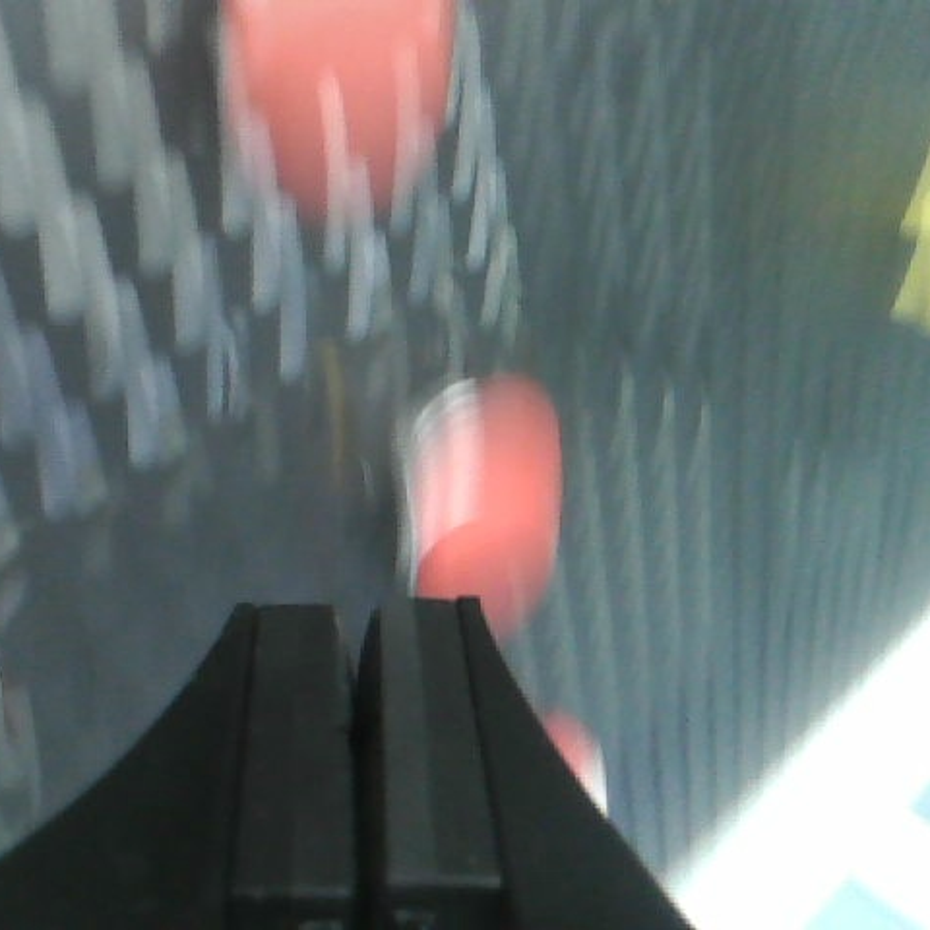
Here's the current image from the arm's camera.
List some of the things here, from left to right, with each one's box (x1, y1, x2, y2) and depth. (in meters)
- red object: [223, 0, 455, 219], 0.155 m
- red object: [409, 376, 562, 639], 0.219 m
- red object: [542, 711, 606, 812], 0.313 m

